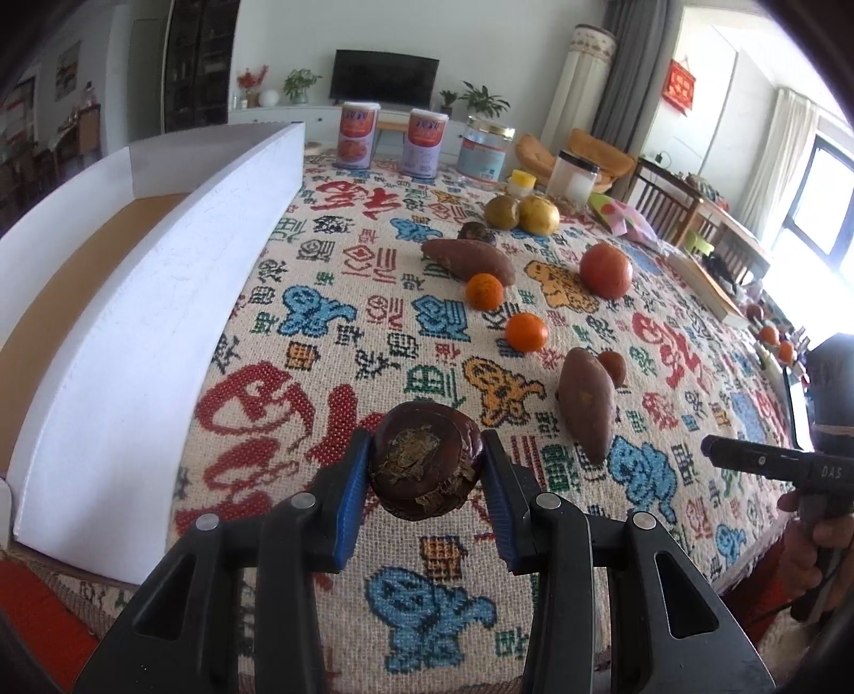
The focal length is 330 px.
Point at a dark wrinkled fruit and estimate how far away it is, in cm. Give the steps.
Position in the image: (422, 468)
Opposite edges: (370, 452), (479, 471)
Size in the image = √((479 - 370)² + (471 - 452)²) = 111 px
True size ≈ 3.5 cm
Depth = focal length · true size / size in the image = 330 · 3.5 / 111 = 10.4 cm
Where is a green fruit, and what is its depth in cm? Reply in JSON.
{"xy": [502, 210], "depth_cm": 38.1}
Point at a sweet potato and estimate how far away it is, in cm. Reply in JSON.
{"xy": [585, 386], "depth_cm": 18.8}
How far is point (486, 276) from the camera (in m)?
0.26
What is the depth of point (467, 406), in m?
0.20
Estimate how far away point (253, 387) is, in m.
0.18
